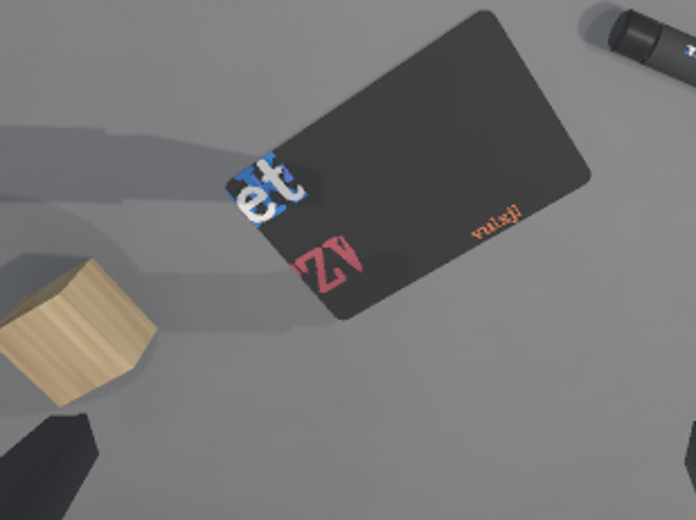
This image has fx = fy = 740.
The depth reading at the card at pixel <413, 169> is 19.6 cm.
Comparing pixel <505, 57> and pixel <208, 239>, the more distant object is pixel <208, 239>.
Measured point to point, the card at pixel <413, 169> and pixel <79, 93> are 8.8 cm apart.
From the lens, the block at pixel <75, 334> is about 21.4 cm away.
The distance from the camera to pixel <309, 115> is 19.4 cm.
